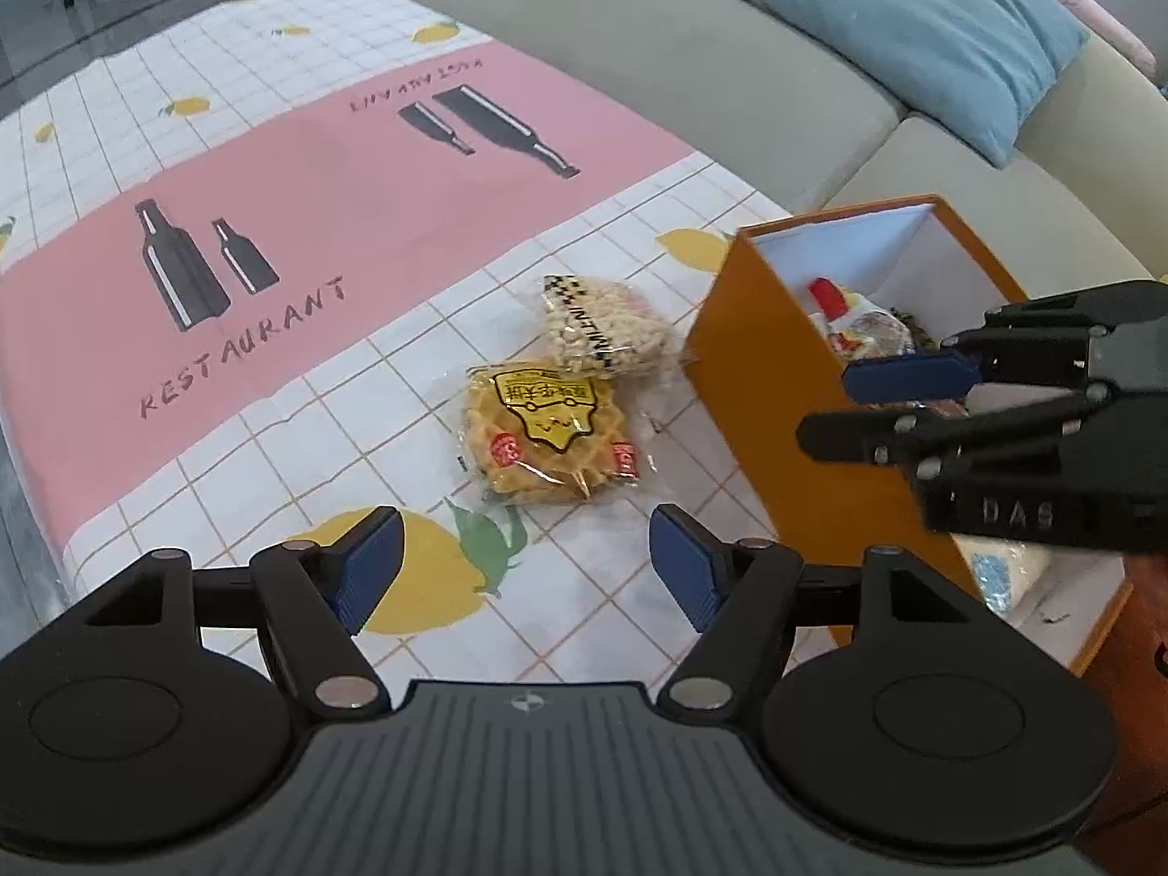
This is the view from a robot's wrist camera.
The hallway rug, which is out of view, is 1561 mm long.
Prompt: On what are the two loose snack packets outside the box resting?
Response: The patterned tablecloth

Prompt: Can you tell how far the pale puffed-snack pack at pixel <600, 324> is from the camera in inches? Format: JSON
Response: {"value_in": 13.7}

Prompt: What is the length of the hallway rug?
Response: 1561 mm

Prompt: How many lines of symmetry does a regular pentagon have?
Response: A regular pentagon has five lines of symmetry.

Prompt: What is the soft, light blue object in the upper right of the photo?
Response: A cushion

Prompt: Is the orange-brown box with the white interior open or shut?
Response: The box is open.

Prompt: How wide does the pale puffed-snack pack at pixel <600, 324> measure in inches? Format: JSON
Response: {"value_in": 3.1}

